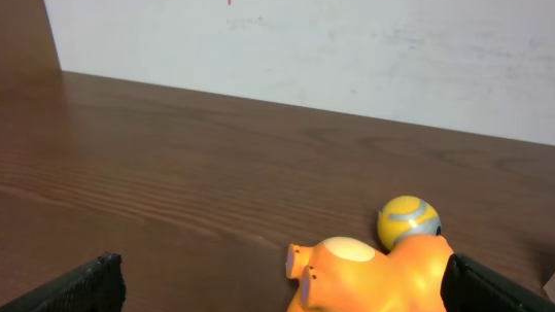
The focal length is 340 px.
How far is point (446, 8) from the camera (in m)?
0.493
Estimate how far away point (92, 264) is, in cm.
8.6
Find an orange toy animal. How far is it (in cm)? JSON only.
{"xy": [363, 287], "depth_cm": 22.0}
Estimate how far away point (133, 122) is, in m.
0.513
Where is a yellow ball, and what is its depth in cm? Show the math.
Position in the image: (410, 218)
Edges: (378, 228), (434, 210)
Apparent span = √((434 - 378)² + (228 - 210)²) = 59 px
Actual span ≈ 5.3 cm
Depth = focal length · actual span / apparent span = 340 · 5.3 / 59 = 30.5 cm
